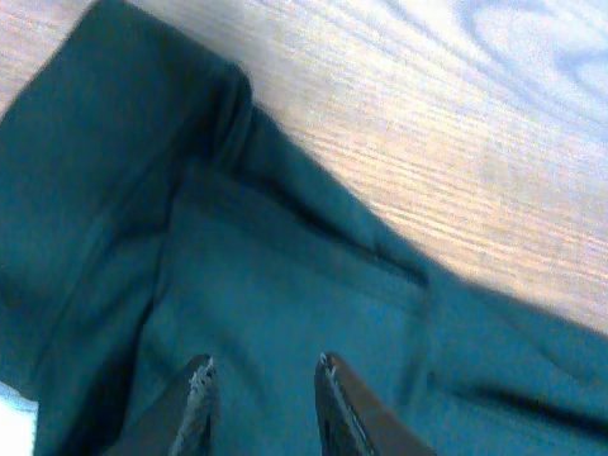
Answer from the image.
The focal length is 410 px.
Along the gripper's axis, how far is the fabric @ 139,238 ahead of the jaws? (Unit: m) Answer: 0.104 m
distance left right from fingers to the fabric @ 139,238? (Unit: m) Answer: left: 0.061 m
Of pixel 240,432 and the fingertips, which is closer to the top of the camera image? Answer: the fingertips
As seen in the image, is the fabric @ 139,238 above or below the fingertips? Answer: above
